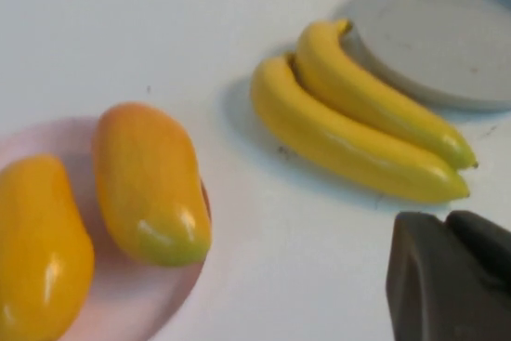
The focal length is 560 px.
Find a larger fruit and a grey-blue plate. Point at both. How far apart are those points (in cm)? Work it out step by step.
Larger fruit: at (375, 160), depth ≈ 36.6 cm
Grey-blue plate: at (442, 30), depth ≈ 50.3 cm
Difference across the image ≈ 14.6 cm
Depth difference = 50.3 − 36.6 = 13.7 cm
Total distance = √(difference across the image² + depth difference²) = √(14.6² + 13.7²) = 20.0 cm
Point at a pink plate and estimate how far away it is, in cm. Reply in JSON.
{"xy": [134, 297], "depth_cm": 33.7}
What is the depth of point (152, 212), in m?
0.32
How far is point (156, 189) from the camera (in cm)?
32.4
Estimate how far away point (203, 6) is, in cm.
54.4
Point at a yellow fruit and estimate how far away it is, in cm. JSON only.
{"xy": [29, 242], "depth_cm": 29.7}
